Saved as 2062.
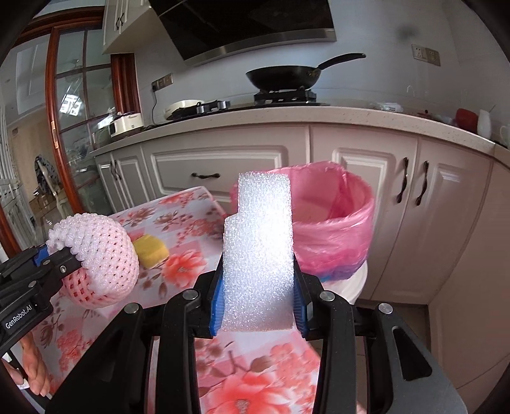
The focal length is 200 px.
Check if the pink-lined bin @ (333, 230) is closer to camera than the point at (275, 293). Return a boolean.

false

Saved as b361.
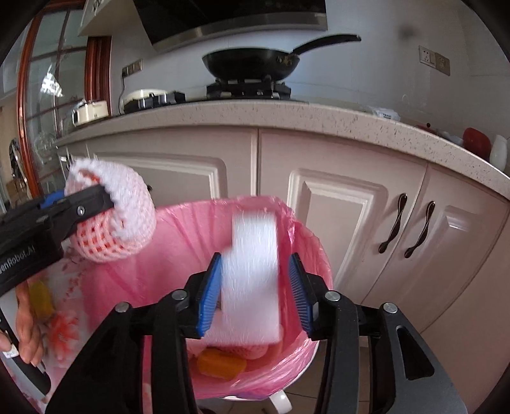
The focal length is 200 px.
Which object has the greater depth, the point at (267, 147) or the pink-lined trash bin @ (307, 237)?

point at (267, 147)

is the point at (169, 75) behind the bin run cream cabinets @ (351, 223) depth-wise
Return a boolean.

true

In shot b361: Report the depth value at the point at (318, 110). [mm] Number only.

230

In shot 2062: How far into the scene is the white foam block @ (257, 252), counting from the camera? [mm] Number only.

94

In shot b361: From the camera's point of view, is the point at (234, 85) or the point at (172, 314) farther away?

point at (234, 85)

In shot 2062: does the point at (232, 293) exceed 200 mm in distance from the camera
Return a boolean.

false

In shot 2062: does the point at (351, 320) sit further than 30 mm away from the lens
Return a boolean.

true

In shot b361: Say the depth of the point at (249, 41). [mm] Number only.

648

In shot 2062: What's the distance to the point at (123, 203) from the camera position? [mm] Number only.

1132

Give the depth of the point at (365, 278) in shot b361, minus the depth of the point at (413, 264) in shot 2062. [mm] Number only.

-127

